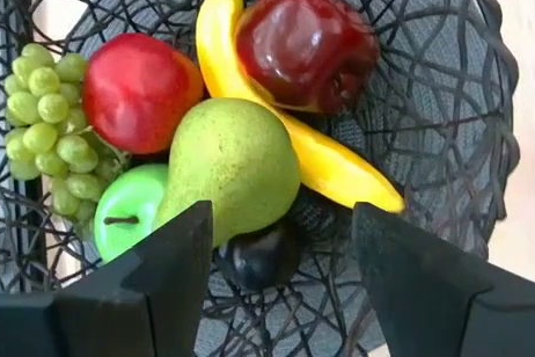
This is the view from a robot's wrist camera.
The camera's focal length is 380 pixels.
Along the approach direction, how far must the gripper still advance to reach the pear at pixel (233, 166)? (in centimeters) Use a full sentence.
For the fingertips to be even with the pear at pixel (233, 166), the arm must advance 7.4 centimeters.

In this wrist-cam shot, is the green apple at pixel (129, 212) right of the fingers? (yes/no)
No.

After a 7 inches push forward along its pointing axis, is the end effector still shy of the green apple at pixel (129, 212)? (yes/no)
No.

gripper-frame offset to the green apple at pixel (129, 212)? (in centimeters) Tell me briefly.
Shift 8.3 centimeters left, 5.5 centimeters down and 10.2 centimeters forward.

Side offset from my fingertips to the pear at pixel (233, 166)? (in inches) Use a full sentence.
The left/right displacement of the pear at pixel (233, 166) relative to the tool tip is 0.7 inches left.

